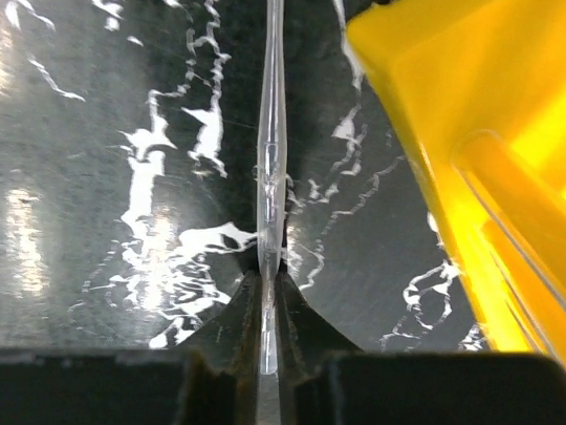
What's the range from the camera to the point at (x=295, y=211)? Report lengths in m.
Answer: 0.129
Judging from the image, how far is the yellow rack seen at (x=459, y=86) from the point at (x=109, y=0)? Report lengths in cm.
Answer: 7.6
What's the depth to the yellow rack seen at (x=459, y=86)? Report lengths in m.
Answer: 0.089
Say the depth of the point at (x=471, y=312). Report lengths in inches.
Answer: 7.1
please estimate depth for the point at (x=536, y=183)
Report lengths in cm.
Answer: 8.5
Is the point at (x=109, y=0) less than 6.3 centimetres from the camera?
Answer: no
